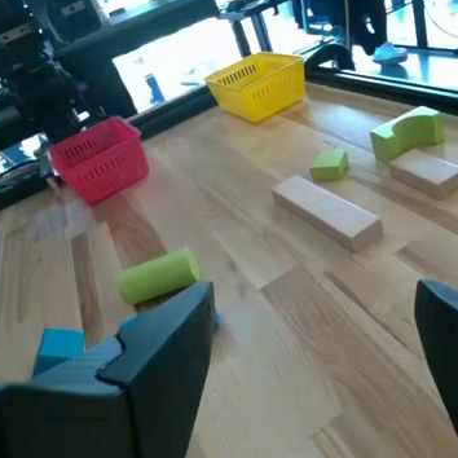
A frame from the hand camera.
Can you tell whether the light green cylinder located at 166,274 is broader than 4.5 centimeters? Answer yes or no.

no

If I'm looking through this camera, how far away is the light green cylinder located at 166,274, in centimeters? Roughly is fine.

33 centimeters

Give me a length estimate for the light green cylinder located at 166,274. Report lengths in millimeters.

65 millimeters

